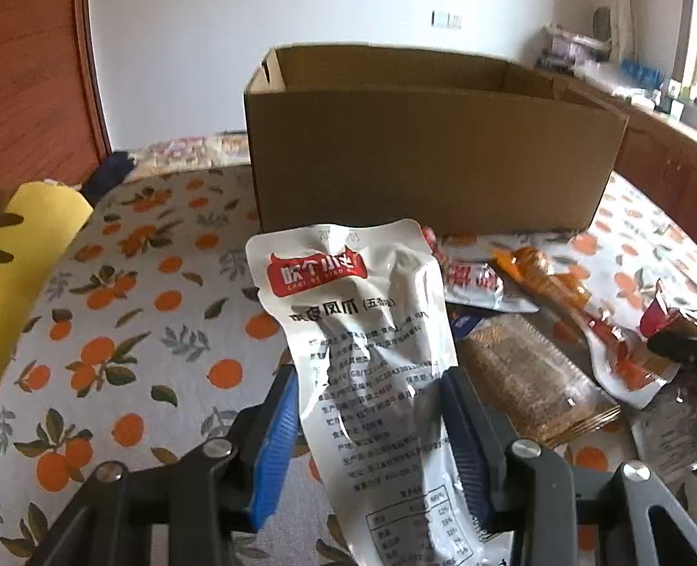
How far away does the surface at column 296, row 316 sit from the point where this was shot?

roughly 12.6 cm

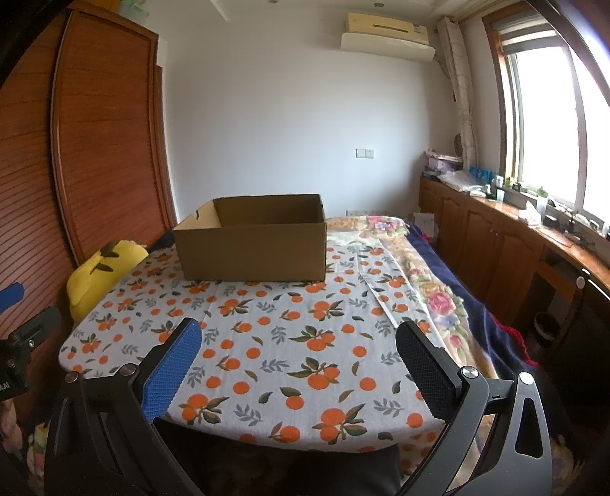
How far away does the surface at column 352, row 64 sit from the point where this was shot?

roughly 158.0 cm

